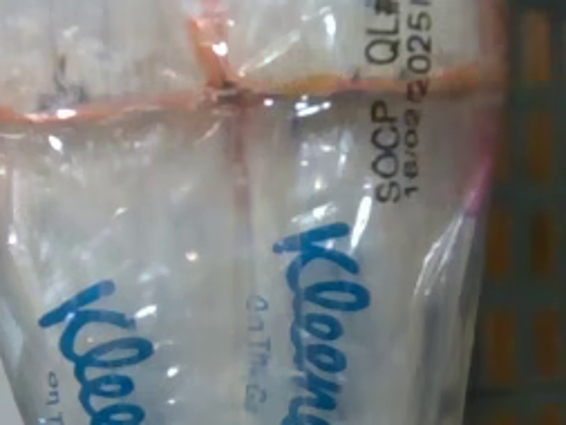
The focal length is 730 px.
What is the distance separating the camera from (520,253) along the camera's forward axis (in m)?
0.28

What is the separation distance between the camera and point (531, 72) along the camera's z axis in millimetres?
284

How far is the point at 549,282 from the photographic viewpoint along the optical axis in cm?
28.4

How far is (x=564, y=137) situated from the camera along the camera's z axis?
11.41 inches

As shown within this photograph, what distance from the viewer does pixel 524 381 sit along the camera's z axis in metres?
0.28

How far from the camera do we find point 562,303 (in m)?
0.29

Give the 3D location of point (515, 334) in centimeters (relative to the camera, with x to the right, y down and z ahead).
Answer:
(8.9, 4.7, 27.7)

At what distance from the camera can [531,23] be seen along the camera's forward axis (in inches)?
11.22

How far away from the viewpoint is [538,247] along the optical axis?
28.2 centimetres

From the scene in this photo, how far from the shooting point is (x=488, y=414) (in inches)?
10.65

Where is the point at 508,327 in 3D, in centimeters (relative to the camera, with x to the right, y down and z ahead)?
(8.6, 4.4, 27.5)
